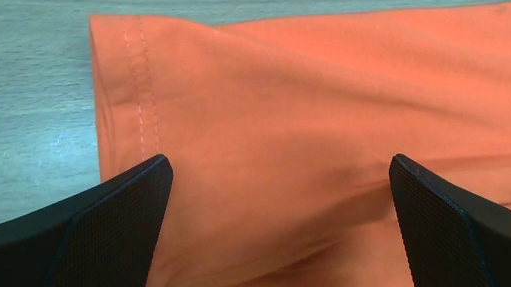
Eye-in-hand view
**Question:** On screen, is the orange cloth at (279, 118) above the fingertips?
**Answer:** yep

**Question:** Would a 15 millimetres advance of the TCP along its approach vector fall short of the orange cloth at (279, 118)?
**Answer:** yep

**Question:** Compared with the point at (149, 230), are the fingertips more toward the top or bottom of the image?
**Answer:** top

